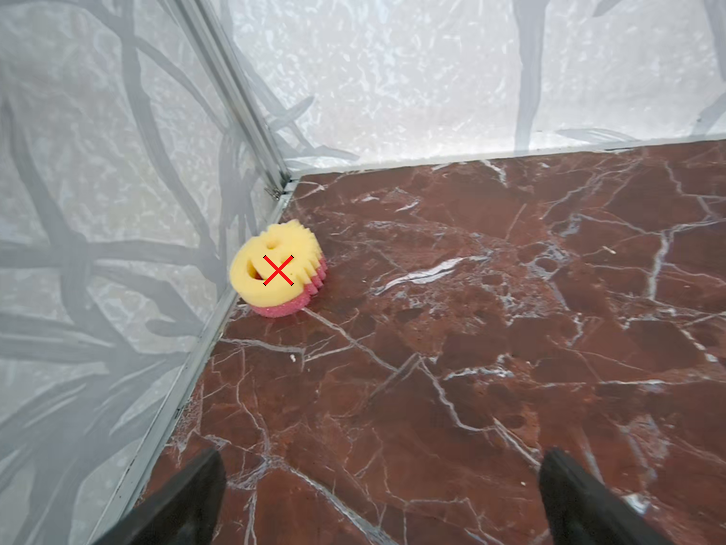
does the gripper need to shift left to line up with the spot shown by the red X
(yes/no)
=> yes
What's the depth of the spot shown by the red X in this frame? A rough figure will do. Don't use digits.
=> thirty-four centimetres
